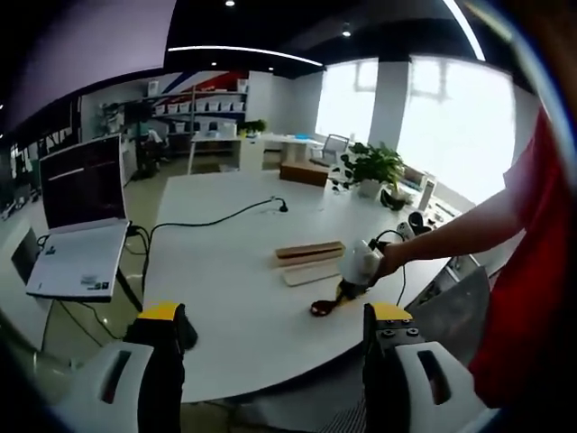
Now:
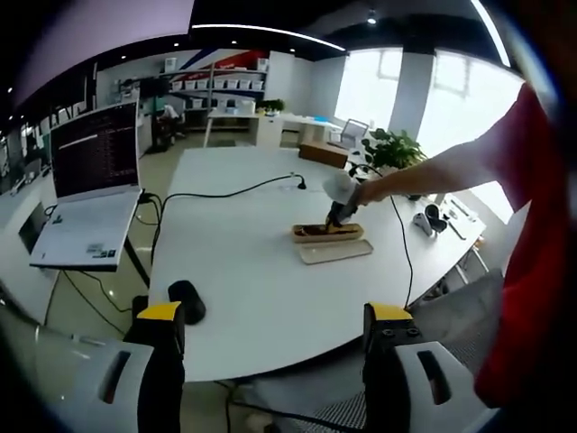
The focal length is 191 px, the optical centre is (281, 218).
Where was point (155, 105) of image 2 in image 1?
[139, 130]
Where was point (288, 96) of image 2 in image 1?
[269, 116]
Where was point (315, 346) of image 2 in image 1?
[304, 363]
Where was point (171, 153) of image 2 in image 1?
[157, 180]
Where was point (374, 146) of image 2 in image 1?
[354, 161]
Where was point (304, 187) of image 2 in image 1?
[285, 209]
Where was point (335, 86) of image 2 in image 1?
[314, 102]
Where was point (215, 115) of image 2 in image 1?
[197, 139]
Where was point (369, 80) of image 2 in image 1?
[346, 94]
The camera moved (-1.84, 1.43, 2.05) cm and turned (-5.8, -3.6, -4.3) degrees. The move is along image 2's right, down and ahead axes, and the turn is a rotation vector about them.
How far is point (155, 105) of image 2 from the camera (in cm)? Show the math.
Same point in image 1: (139, 130)
Lens distortion: too large to triangulate
Depth ≈ 273.3 cm
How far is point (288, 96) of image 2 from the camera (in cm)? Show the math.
Same point in image 1: (269, 116)
Lens distortion: too large to triangulate
Depth ≈ 484.4 cm
